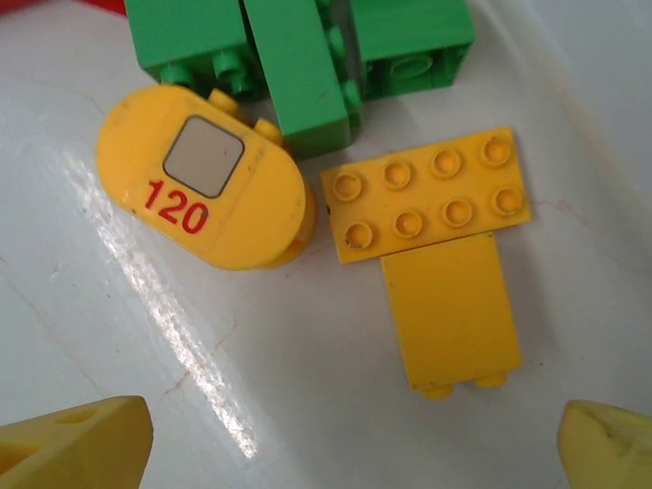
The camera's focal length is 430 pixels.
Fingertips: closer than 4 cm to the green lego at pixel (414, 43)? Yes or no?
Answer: No
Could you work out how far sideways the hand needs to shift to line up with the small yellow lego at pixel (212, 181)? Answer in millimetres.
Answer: Best guess: 41 mm to the left.
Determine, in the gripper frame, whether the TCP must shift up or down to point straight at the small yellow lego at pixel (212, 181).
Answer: Move the gripper up.
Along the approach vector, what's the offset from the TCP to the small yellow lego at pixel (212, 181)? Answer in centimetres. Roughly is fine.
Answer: Around 5 cm to go.
